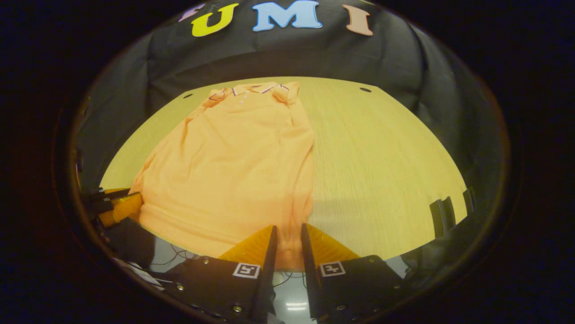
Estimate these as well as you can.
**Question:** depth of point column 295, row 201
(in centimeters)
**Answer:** 17.0 centimeters

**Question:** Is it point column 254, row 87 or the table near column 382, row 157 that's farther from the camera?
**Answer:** Point column 254, row 87

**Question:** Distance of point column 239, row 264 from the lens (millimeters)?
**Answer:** 63 millimeters

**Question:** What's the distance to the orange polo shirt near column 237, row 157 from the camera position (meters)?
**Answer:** 0.220 meters

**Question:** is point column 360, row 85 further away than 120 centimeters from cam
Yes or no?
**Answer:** No

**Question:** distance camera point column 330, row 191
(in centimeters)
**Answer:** 17.9 centimeters

